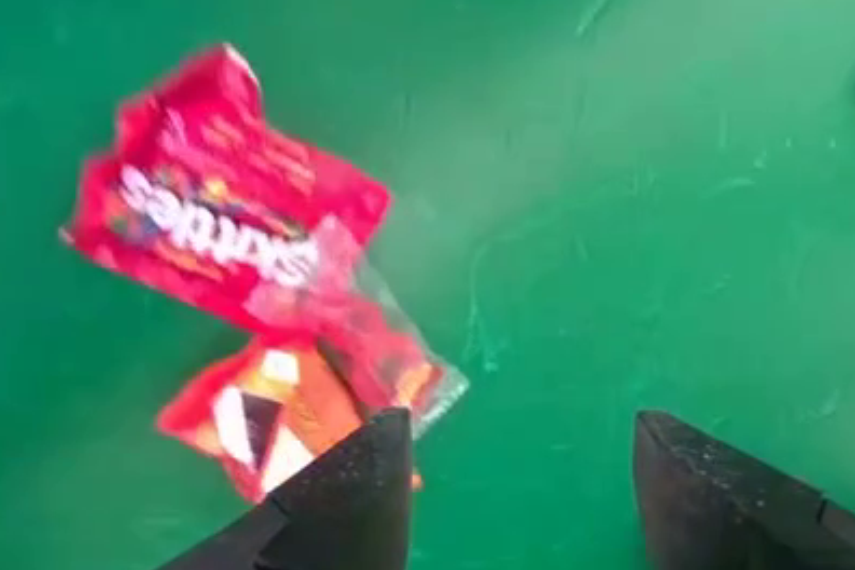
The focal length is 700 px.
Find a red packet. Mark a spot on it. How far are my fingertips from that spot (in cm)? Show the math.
Where the fingertips would meet: pixel (526, 439), depth ≈ 11.0 cm
Red packet: pixel (208, 195), depth ≈ 19.6 cm
Ahead = object depth − fingertip depth = 19.6 − 11.0 = 8.6 cm
Right of the fingertips ≈ -8.1 cm
Down from the fingertips ≈ -5.3 cm
Distance = √(ahead² + right² + down²) = √(8.6² + (-8.1)² + (-5.3)²) = 12.9 cm
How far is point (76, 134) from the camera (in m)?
0.192
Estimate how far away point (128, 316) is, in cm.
20.3
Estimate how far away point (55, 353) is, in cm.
19.7
